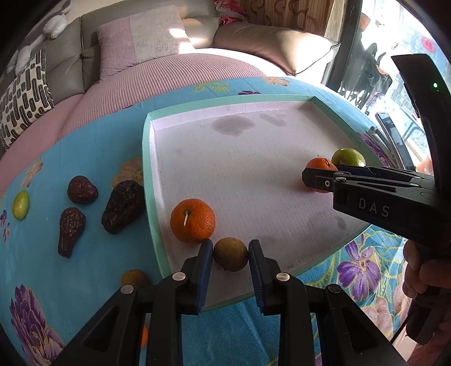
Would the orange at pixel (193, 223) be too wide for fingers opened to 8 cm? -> no
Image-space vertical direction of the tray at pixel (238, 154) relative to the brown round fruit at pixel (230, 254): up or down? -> up
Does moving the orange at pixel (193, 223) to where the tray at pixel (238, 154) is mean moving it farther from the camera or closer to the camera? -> farther
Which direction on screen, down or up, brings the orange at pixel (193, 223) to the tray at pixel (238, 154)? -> up
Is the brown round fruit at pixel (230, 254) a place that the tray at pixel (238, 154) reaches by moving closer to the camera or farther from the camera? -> closer
